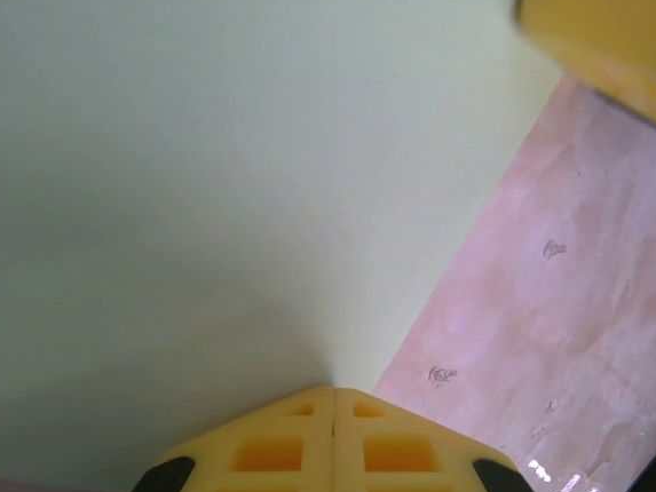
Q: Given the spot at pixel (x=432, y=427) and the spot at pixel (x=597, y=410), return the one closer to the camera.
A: the spot at pixel (x=432, y=427)
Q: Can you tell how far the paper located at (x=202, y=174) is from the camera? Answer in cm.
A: roughly 6.5 centimeters
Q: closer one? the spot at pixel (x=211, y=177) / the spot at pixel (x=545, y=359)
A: the spot at pixel (x=211, y=177)
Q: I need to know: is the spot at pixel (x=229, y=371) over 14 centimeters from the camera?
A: no
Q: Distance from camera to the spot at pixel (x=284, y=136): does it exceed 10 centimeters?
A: no
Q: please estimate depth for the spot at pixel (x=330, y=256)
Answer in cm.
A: roughly 8.3 centimeters
